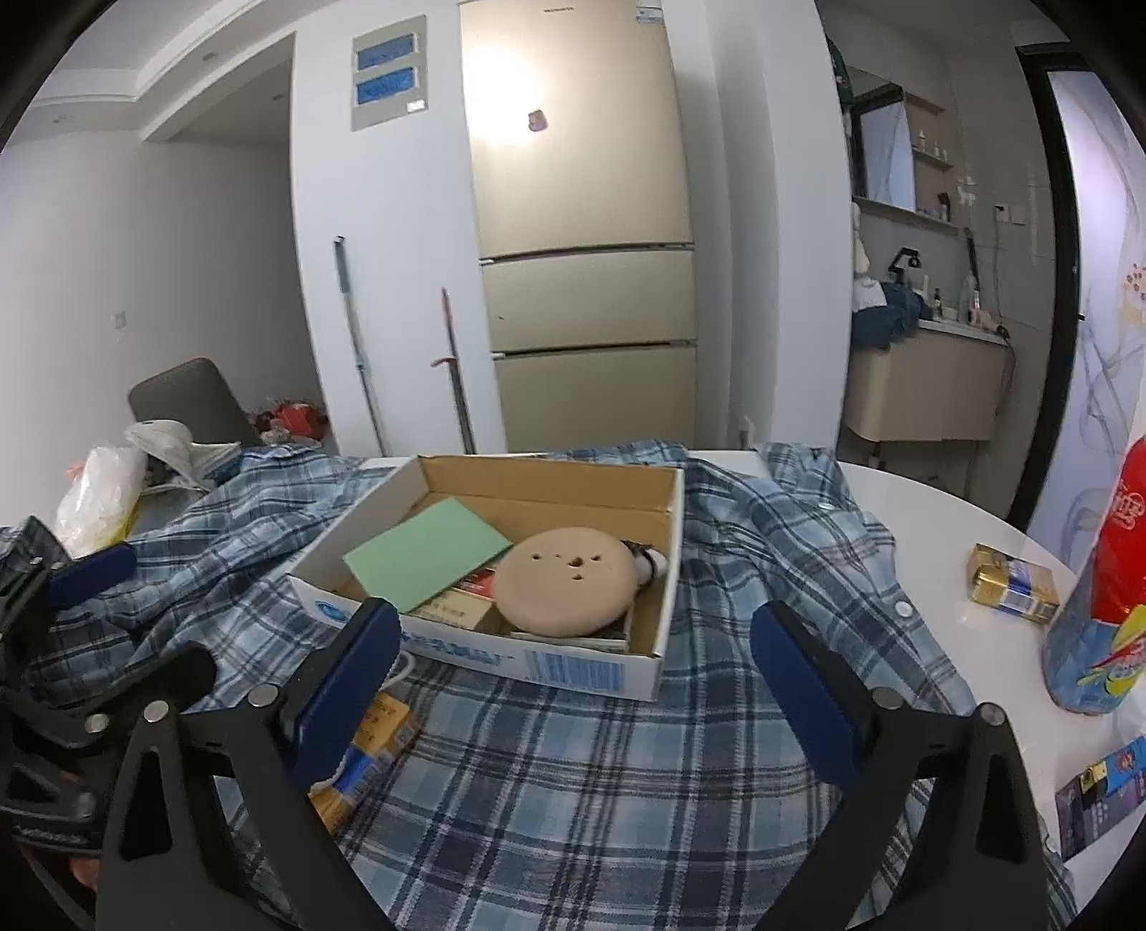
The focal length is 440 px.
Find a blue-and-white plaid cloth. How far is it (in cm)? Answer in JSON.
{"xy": [535, 806], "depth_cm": 15.6}
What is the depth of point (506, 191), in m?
0.90
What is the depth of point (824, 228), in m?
0.92
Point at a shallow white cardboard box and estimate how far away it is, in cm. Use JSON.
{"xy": [320, 570], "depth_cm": 27.7}
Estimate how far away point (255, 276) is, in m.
2.38
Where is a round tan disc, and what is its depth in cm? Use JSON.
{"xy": [571, 580], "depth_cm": 23.9}
